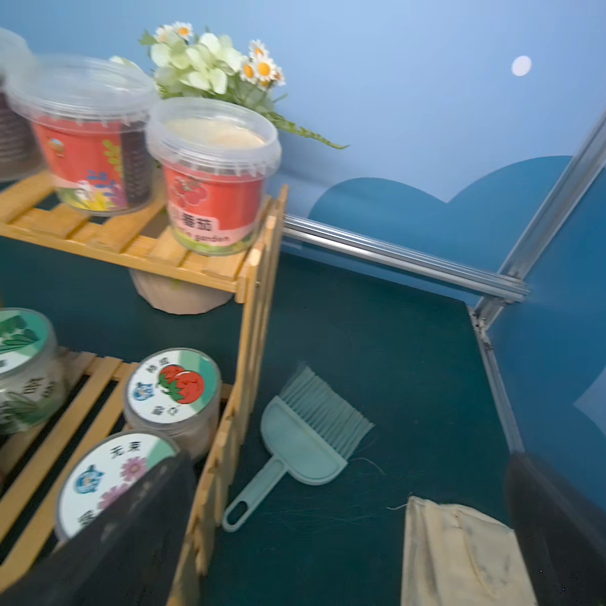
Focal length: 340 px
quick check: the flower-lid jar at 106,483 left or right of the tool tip Left, as far as I can tell.
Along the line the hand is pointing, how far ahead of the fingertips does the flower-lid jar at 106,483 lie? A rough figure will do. Around 11 cm forward.
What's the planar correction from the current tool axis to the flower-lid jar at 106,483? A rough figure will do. The gripper should go 19 cm left and 16 cm down.
